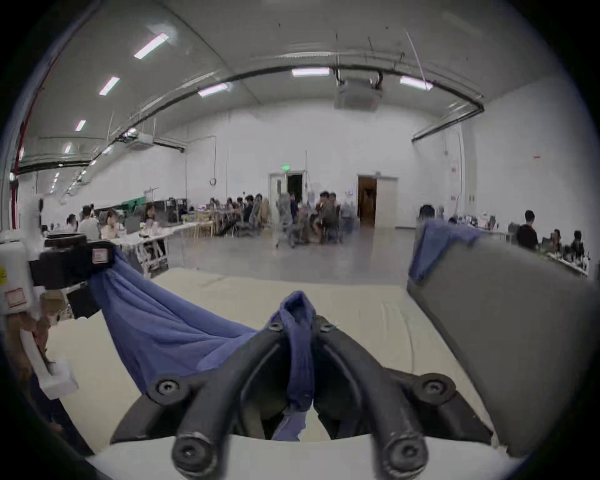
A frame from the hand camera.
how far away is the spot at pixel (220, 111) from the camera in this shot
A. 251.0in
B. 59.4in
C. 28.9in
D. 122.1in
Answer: A
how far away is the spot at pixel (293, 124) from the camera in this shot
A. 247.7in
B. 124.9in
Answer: A
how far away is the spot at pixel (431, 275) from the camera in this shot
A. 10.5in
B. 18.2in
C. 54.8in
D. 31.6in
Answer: D
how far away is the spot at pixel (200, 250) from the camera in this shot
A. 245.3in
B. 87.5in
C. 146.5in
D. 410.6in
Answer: C
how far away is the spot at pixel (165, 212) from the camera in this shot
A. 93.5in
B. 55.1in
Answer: A
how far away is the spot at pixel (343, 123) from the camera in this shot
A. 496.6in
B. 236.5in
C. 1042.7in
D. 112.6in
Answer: B
